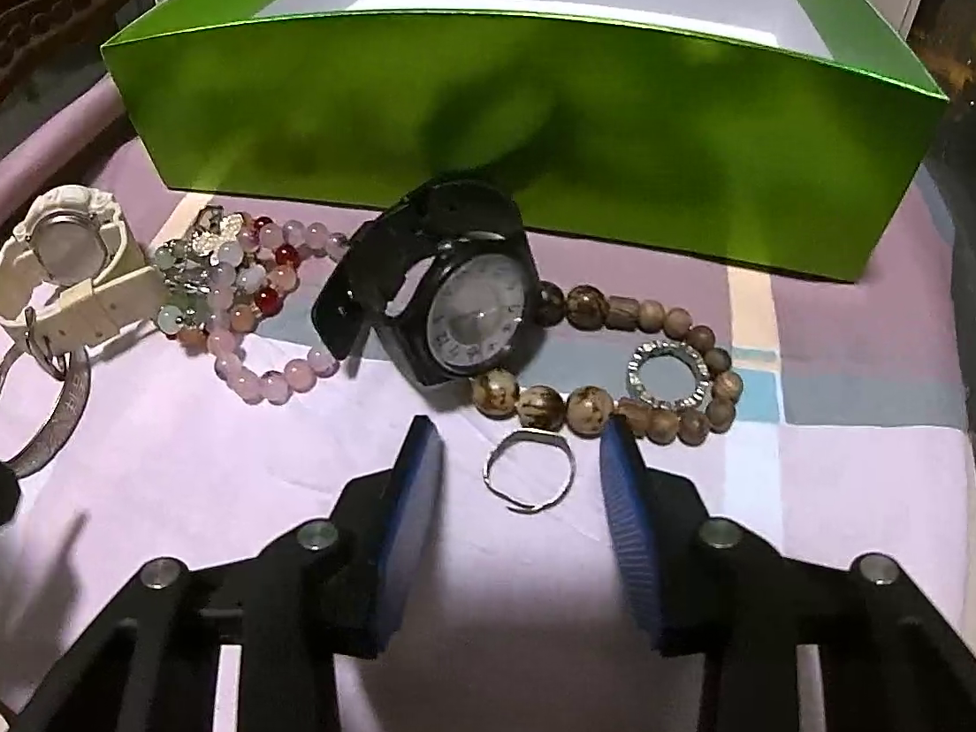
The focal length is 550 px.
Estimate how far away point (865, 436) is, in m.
0.124
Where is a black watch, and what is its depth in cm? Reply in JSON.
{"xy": [454, 287], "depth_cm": 11.6}
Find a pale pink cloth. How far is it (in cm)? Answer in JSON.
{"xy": [246, 500], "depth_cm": 11.7}
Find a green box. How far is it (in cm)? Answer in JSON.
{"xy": [529, 136], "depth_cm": 14.4}
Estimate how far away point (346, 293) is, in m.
0.133
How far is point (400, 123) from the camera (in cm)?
14.9
